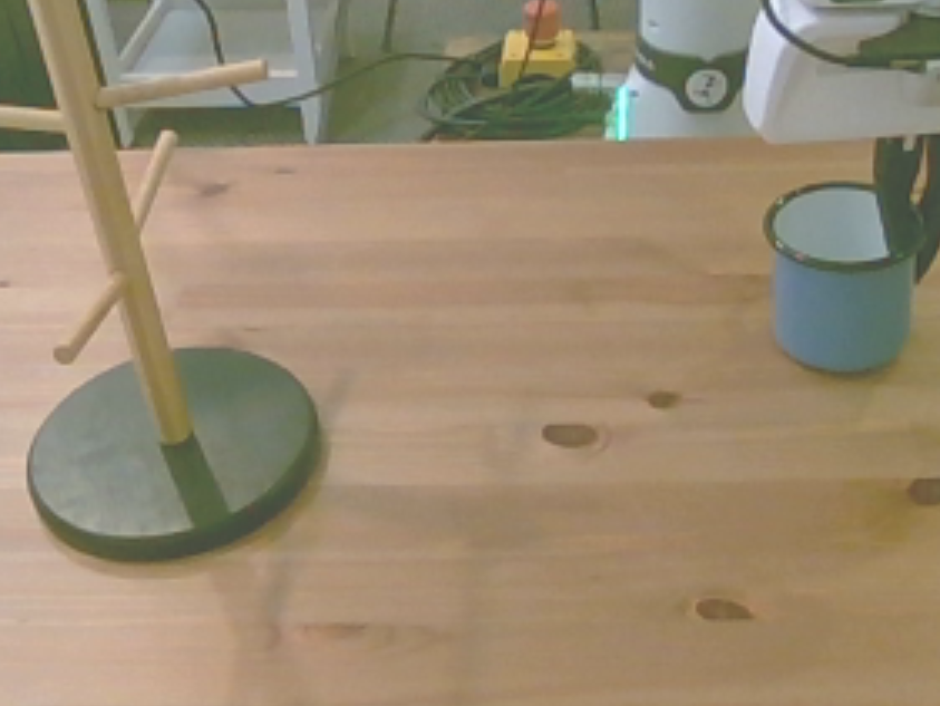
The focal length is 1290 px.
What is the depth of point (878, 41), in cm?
66.0
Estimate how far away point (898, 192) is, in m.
0.710
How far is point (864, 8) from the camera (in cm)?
63.2
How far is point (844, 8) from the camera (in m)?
0.632
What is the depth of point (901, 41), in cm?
66.1
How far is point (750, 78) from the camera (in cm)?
67.9
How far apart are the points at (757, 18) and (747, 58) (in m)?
0.022
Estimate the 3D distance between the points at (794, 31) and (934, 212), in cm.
15.0
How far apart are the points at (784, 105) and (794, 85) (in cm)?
1.2
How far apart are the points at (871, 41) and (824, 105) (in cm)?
4.0
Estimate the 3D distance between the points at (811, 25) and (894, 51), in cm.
5.4
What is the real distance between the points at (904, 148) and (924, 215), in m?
0.047
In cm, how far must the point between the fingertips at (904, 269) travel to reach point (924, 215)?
4.2
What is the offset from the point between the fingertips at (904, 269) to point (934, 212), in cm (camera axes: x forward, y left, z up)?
-3.1, -0.7, 3.2
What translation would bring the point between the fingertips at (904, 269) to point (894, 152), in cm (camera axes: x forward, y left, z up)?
-5.2, 2.1, 6.5
